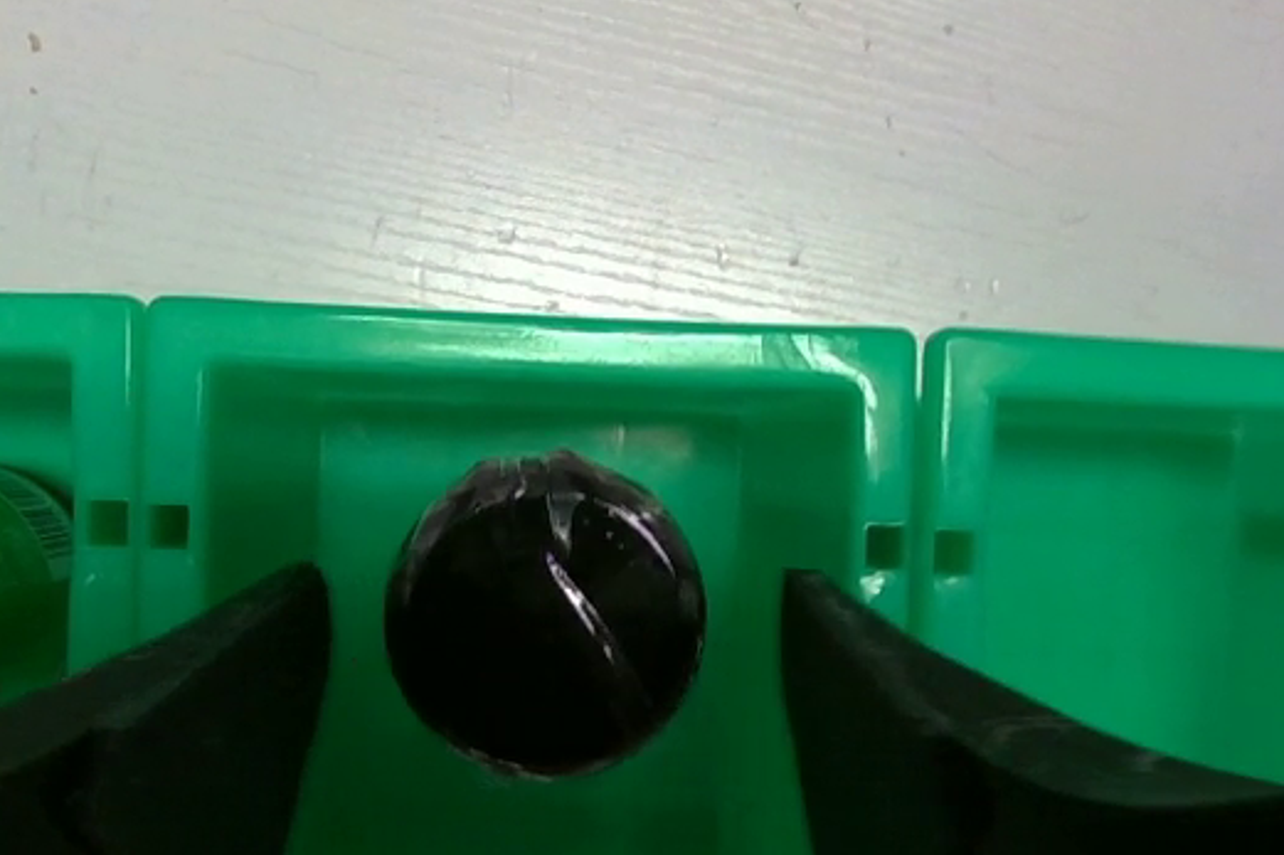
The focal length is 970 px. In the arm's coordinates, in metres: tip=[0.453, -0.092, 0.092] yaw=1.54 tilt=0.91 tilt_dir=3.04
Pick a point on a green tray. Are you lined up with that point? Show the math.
Green tray: at (1142, 530)
Spot straight below the gripper: (550, 588)
Offset right in the picture ≈ 0.147 m
Offset up in the picture ≈ 0.008 m
Picture right, in the arm's axes = (cos(yaw), sin(yaw)) = (cos(1.54), sin(1.54)) = (0.031, 1.000)
Picture up, in the arm's axes = (-sin(yaw), cos(yaw)) = (-1.000, 0.031)
Move = offset right · picture right + offset up · picture up = 0.147 · (0.031, 1.000) + 0.008 · (-1.000, 0.031) = (-0.003, 0.147) m
Target = tip + move = (0.453, -0.092) + (-0.003, 0.147) = (0.450, 0.055) m
Distance to move = √((-0.003)² + 0.147²) = 0.147 m
Lined up (within 0.02 m)? 0.147 ≥ 0.02, so no
